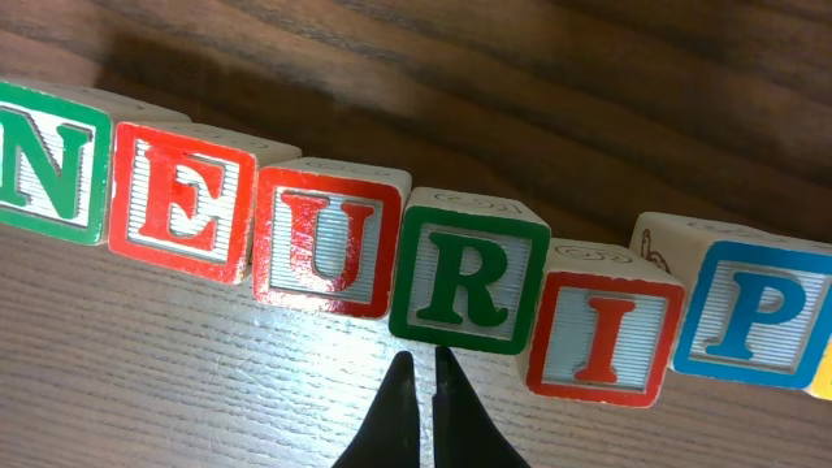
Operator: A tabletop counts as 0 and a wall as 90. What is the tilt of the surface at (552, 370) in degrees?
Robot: 1
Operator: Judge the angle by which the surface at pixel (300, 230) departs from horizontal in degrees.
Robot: 0
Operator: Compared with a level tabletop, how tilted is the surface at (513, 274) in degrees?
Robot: 1
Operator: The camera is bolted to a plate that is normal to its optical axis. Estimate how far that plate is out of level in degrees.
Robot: 13
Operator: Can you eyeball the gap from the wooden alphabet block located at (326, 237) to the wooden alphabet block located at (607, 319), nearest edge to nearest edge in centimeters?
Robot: 3.0
